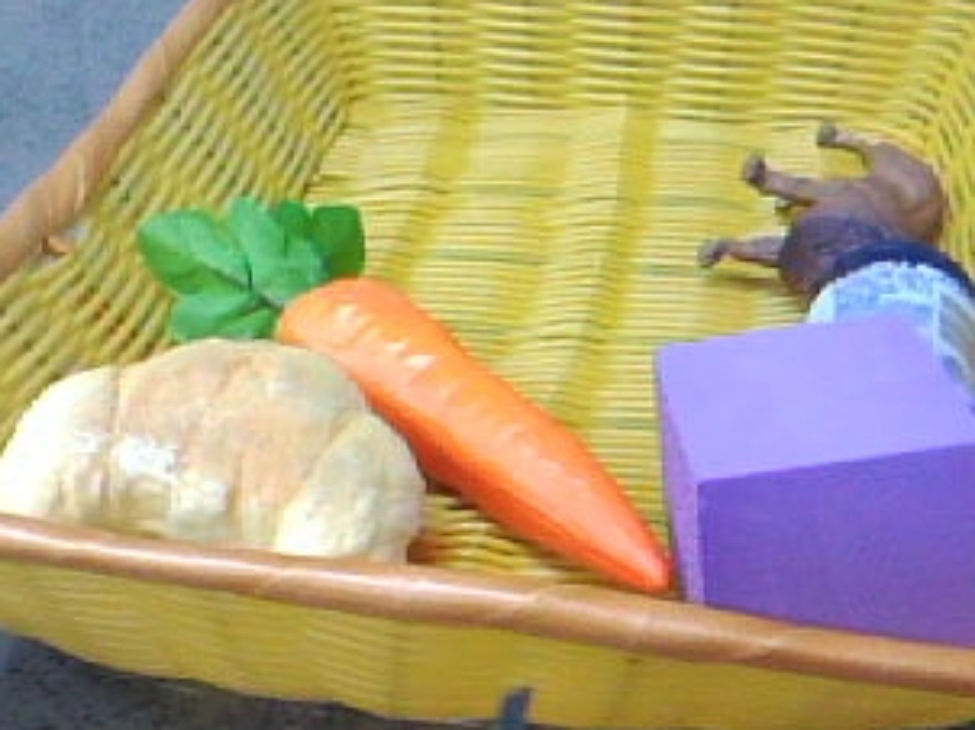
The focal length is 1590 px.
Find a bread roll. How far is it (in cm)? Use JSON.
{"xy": [211, 447], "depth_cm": 35.6}
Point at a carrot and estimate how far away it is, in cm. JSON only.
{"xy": [479, 431], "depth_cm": 39.7}
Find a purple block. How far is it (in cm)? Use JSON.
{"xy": [824, 482], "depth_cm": 32.4}
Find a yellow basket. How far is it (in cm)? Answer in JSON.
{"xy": [495, 631], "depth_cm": 30.5}
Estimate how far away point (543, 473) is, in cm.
38.1
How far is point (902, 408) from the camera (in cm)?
33.5
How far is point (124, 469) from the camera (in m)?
0.35
